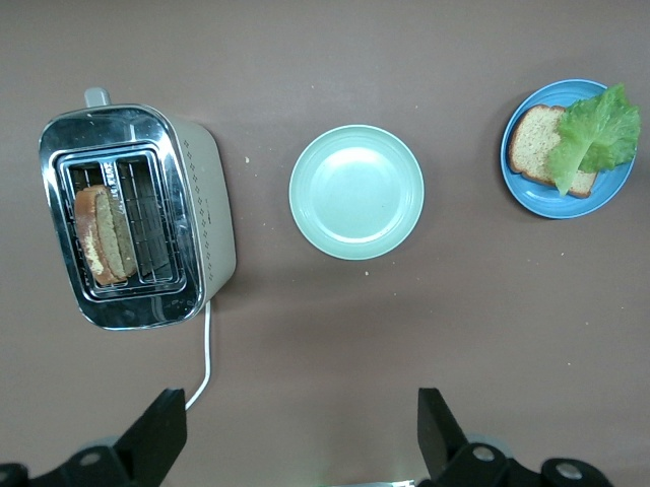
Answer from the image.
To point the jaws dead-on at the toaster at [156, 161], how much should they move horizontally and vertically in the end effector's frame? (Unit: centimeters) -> 17 to the left / 13 up
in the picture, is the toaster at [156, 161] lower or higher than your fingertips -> higher
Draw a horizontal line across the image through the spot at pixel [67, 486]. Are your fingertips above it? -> yes
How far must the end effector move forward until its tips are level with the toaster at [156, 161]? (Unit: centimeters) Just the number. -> 26
